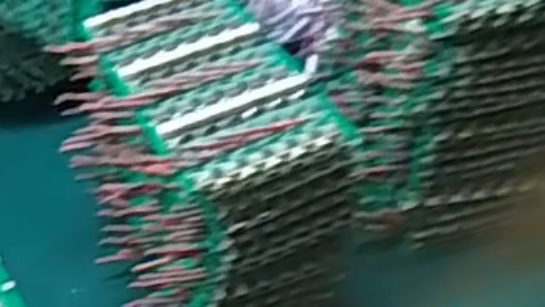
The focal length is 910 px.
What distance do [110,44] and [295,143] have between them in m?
0.153

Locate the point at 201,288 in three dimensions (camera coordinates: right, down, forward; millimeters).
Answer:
(-44, 84, 563)

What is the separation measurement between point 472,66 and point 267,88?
0.129 meters

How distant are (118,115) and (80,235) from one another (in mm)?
129

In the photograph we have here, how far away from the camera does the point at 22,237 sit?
0.644m

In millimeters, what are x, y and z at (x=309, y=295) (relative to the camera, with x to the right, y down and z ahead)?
(24, 93, 602)

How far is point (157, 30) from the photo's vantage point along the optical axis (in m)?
0.609

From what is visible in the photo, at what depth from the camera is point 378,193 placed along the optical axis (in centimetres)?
64.9

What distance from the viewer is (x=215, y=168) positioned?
516 mm

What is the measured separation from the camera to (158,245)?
1.800 ft

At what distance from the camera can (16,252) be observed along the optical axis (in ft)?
2.065

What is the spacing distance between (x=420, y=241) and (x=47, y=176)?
28.6 cm

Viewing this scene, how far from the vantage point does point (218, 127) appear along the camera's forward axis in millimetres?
541

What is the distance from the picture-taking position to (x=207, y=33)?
0.607 m

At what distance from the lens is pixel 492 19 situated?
57.0 centimetres

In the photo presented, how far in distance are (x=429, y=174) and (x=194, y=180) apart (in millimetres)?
189

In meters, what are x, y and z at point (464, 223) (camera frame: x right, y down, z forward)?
(0.134, 0.049, 0.655)
